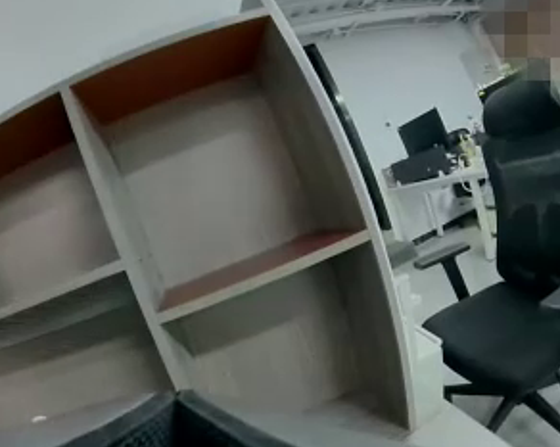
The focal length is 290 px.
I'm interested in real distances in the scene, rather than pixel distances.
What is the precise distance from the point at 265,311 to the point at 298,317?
0.051 meters

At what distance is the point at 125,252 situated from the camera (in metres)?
0.252

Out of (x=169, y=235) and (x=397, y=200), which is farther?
(x=397, y=200)

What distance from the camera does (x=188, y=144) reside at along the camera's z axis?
40.0 cm

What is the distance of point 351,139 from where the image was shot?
11.717 ft

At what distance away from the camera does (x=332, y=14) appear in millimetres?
3192

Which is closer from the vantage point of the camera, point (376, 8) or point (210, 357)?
point (210, 357)

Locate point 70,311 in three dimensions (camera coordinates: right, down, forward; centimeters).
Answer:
(-29.5, 12.8, 32.9)

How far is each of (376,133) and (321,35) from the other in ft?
4.408

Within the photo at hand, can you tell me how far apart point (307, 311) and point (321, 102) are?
287 millimetres

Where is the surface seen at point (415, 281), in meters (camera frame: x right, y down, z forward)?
(1.315, 0.521, 2.839)

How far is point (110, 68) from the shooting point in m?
0.258

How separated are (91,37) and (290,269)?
0.479 meters

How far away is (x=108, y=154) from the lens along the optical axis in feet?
1.076

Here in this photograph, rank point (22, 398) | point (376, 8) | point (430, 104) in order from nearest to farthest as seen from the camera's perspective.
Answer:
1. point (22, 398)
2. point (376, 8)
3. point (430, 104)

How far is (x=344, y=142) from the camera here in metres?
0.323

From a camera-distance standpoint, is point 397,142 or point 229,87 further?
point 397,142

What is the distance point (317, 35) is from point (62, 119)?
3.843 metres

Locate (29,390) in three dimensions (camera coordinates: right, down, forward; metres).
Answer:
(-0.393, 0.281, 0.308)

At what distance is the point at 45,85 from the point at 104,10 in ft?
0.557

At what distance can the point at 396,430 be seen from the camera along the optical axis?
1.156 ft

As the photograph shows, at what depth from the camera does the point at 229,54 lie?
355mm

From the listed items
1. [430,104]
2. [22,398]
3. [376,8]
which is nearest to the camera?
[22,398]
